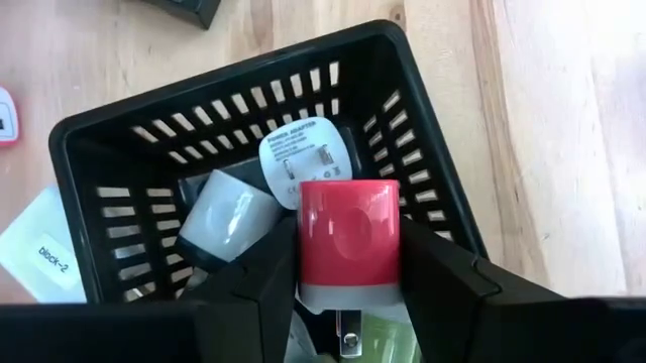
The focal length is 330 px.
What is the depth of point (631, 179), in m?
0.152
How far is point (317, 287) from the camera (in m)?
0.088
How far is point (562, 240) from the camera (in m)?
0.149
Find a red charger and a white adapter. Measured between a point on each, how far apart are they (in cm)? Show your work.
Red charger: pixel (349, 242), depth ≈ 8.7 cm
White adapter: pixel (306, 159), depth ≈ 11.3 cm
Offset across the image ≈ 2.7 cm
Depth offset = 11.3 - 8.7 = 2.6 cm
Straight-line distance = √(offset across the image² + depth offset²) = √(2.7² + 2.6²) = 3.7 cm
